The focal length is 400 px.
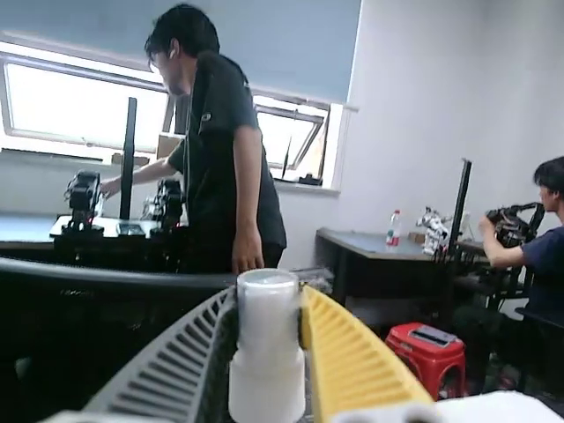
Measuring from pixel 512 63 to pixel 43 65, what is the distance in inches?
96.42

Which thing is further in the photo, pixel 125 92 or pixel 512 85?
pixel 512 85

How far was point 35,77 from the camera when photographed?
1.613 meters

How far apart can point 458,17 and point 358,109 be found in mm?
803

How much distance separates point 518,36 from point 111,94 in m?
2.257

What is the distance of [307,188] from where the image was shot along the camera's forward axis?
2.049 meters

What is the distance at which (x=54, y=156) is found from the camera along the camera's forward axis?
162.7 centimetres

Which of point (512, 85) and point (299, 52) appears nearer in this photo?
point (299, 52)

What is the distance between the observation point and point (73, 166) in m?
1.655

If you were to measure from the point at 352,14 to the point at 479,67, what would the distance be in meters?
0.906

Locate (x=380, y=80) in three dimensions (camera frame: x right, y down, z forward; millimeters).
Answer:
(549, -664, 2091)

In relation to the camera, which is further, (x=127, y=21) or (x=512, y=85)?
(x=512, y=85)

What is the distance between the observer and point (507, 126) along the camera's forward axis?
7.940ft

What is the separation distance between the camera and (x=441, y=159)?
7.601ft

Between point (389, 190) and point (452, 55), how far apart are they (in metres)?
0.827

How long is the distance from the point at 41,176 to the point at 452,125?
2.103 metres

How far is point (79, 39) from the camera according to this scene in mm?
1580

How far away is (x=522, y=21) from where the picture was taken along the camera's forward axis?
2.308 m

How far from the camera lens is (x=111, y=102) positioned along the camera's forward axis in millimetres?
1720

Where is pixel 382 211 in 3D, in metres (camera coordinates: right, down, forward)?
(0.596, 0.015, 2.227)

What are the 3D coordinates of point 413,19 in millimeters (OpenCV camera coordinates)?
(726, -985, 2104)
